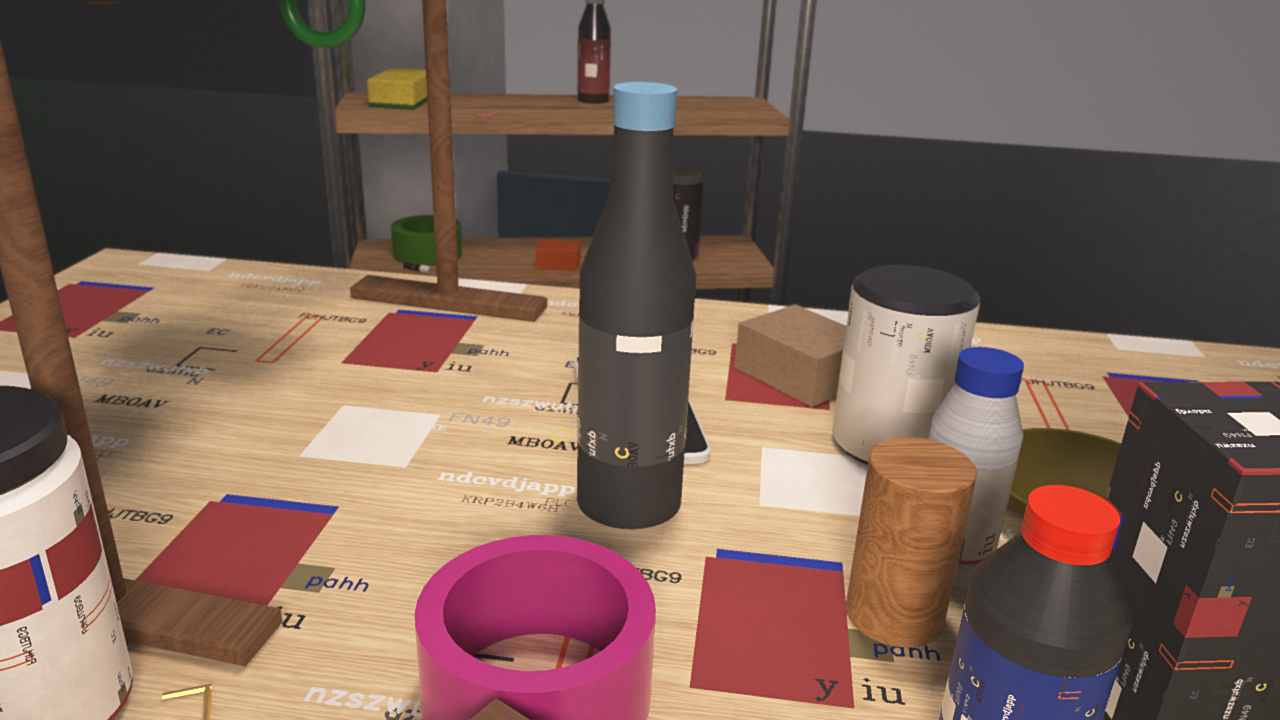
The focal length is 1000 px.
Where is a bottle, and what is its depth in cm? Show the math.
Position in the image: (635, 326)
Endpoints: (633, 528), (640, 82)
Apparent size = sqrt((640 - 633)^2 + (528 - 82)^2) = 446 px
True size ≈ 23.4 cm
Distance = focal length * true size / apparent size = 1000 * 23.4 / 446 = 52.5 cm
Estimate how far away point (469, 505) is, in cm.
55.8
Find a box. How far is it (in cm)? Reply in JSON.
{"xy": [793, 352], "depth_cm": 68.0}
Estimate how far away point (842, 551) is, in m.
0.53
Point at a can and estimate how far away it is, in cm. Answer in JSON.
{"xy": [900, 353], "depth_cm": 57.3}
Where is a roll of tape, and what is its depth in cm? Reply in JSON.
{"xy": [536, 603], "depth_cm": 45.7}
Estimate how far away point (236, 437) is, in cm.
61.5
